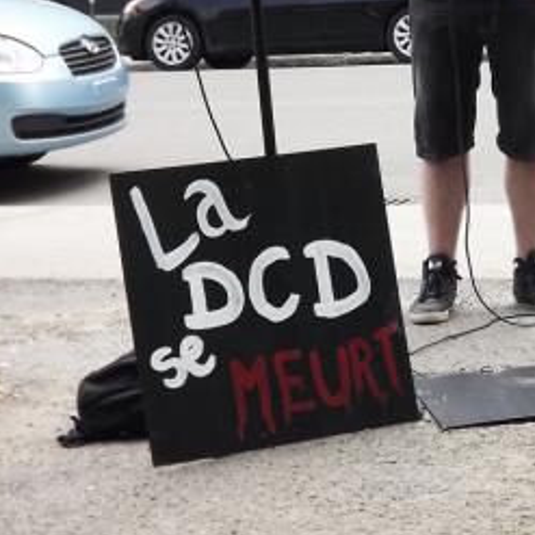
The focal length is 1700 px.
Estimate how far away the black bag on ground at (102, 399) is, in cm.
447.3
